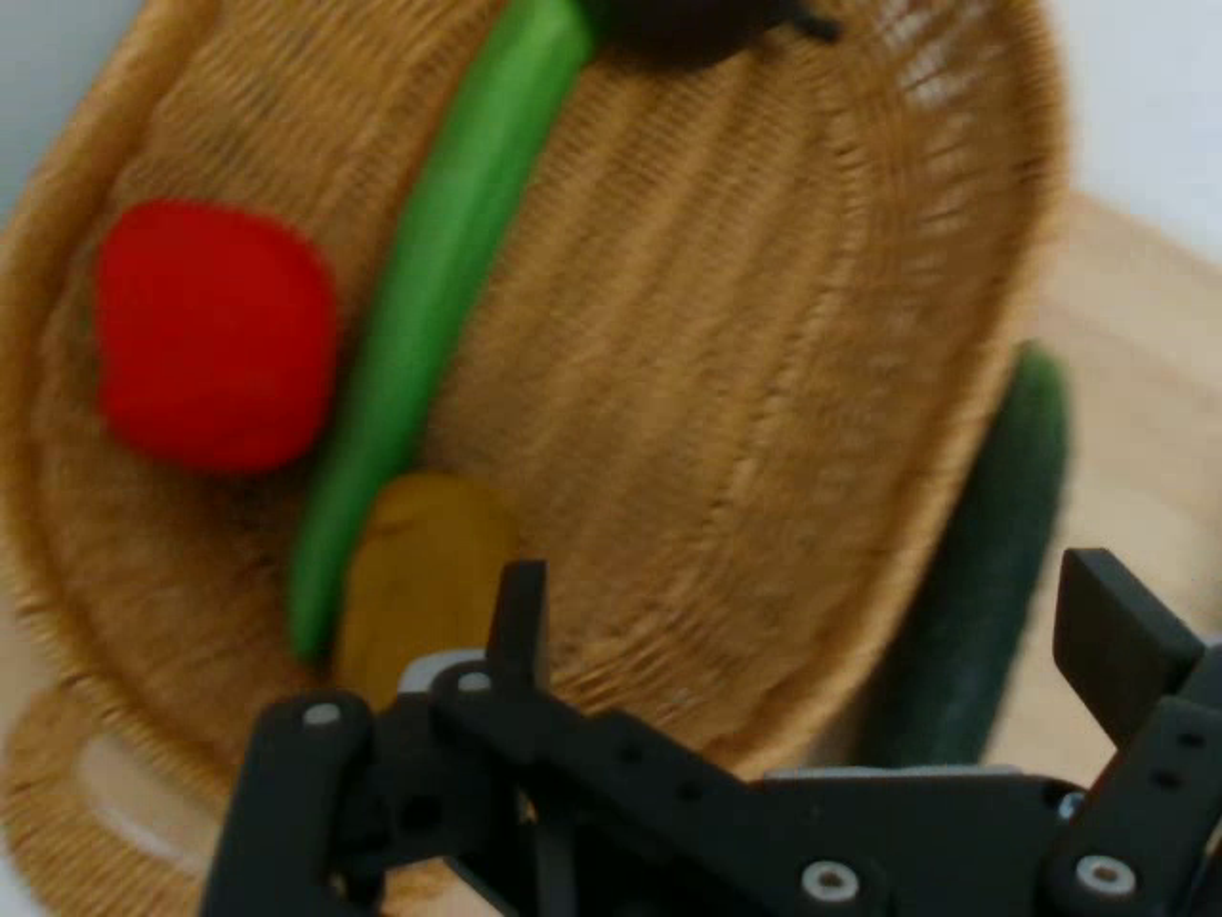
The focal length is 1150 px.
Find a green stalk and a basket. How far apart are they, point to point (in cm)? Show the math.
Green stalk: at (464, 201), depth: about 36.7 cm
Basket: at (728, 373), depth: about 38.9 cm
Gap across the image: about 10.1 cm
Depth gap = 38.9 - 36.7 = 2.2 cm
Total distance = sqrt(gap across the image^2 + depth gap^2) = sqrt(10.1^2 + 2.2^2) = 10.3 cm
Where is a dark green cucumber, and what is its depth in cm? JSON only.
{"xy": [940, 686], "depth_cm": 34.6}
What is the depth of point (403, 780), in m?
0.13
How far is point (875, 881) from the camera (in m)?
0.09
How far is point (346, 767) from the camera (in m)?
0.12
